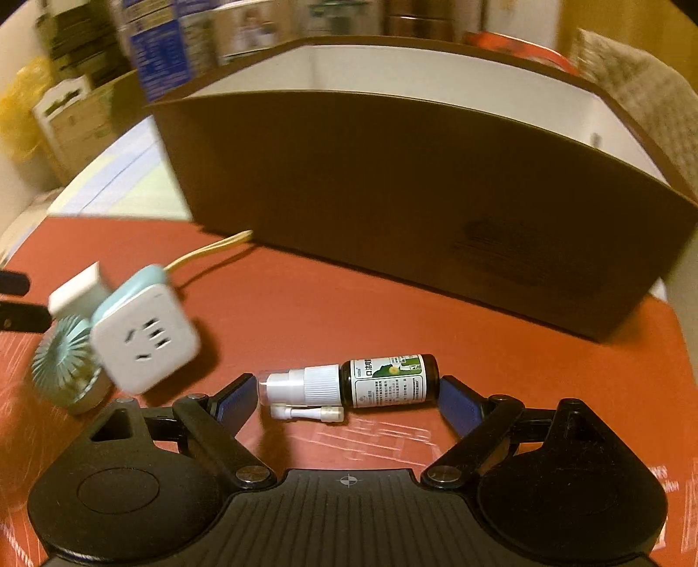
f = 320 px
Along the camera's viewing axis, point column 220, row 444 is 7 cm out.
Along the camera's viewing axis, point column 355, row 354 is 18 cm out.
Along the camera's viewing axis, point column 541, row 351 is 17 cm out.
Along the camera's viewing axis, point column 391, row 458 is 15 cm out.
